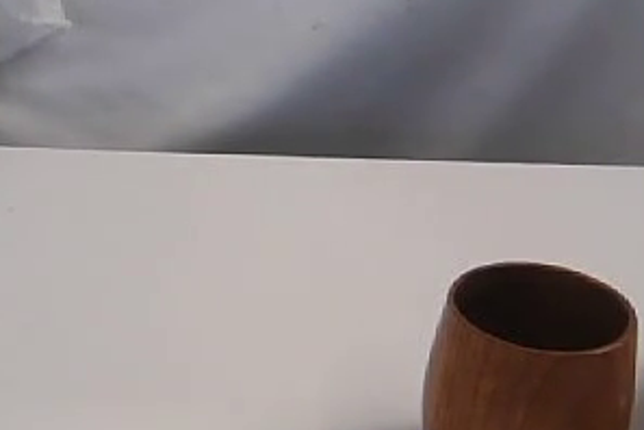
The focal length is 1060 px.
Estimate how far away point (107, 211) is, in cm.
62.5
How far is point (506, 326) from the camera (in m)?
0.42
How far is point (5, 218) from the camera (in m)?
0.62
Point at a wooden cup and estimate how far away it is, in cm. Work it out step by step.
Location: (532, 361)
Opposite edges: (426, 374), (632, 404)
Size in the image = √((632 − 426)² + (404 − 374)²) = 208 px
True size ≈ 7.2 cm
Depth = focal length × true size / size in the image = 1060 × 7.2 / 208 = 36.7 cm
